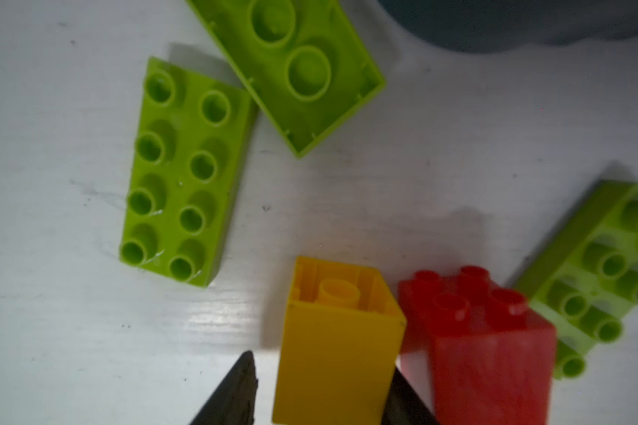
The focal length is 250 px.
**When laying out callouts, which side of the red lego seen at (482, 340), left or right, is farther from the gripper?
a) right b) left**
a

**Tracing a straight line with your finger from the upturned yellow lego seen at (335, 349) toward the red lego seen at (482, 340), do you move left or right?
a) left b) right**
b

